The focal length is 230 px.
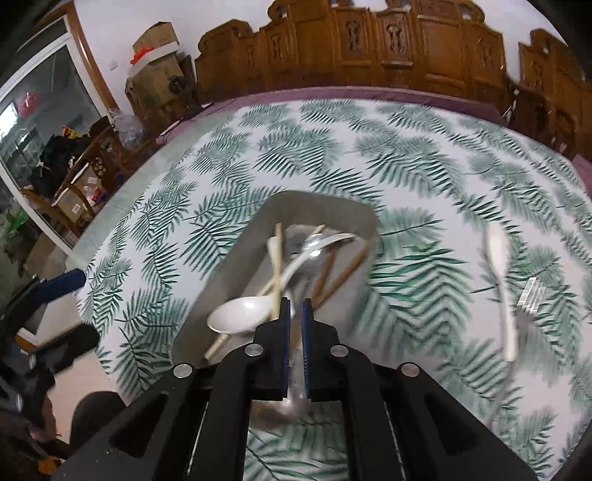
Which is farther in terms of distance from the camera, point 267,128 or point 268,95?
point 268,95

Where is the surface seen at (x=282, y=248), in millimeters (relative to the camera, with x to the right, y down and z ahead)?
(-14, -2, 255)

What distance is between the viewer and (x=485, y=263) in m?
0.187

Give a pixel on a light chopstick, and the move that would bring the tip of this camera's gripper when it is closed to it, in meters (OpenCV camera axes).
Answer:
[276,270], offset (-0.019, -0.015, 0.101)

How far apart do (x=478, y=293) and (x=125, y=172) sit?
5.282ft

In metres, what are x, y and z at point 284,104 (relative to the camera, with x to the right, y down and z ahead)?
(-0.031, -0.454, 0.610)

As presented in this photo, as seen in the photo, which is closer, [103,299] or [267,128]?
[103,299]

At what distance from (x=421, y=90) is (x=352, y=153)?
0.930 meters

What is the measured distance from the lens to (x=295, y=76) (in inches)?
42.29

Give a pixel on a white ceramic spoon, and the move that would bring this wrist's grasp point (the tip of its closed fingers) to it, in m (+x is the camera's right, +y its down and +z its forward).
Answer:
(237, 315), offset (-0.054, 0.024, 0.072)

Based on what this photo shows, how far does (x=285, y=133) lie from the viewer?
0.459 metres

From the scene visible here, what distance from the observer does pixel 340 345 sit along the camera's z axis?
0.275 feet

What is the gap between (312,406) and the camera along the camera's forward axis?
157 millimetres

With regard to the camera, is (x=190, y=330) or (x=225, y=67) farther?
(x=225, y=67)

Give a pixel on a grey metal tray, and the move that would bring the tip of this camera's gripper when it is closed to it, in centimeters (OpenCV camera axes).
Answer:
[237, 255], offset (-5.8, -3.1, 9.1)

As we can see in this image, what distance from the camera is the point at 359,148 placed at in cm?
36.0

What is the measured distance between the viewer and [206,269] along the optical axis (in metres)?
0.277

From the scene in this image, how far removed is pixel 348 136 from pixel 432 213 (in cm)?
23.9

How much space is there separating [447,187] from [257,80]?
147.0cm

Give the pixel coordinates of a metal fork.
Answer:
(527, 300)

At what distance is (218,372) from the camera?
0.221ft
